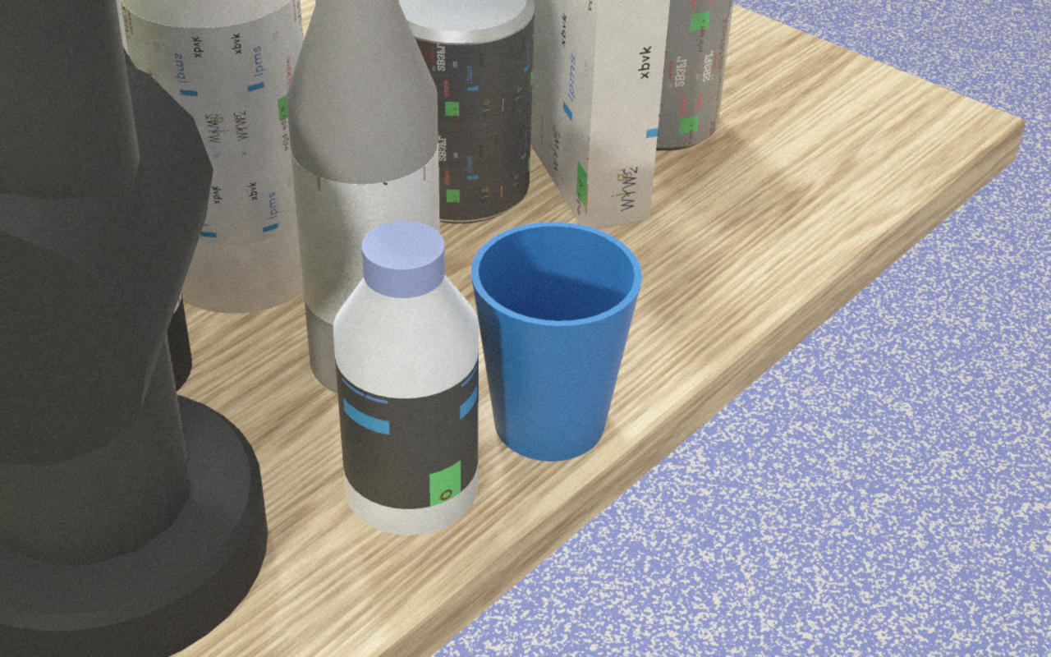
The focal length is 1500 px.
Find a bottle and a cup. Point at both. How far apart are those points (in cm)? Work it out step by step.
Bottle: at (407, 385), depth ≈ 55.0 cm
Cup: at (550, 358), depth ≈ 58.8 cm
Offset in the image plane ≈ 5.4 cm
Depth offset = 58.8 - 55.0 = 3.8 cm
Straight-line distance = sqrt(offset in the image plane^2 + depth offset^2) = sqrt(5.4^2 + 3.8^2) = 6.6 cm
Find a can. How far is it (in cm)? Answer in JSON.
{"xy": [479, 100], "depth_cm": 71.8}
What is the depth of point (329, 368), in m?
0.657
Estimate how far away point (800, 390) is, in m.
2.065
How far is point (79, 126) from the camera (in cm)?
43.7
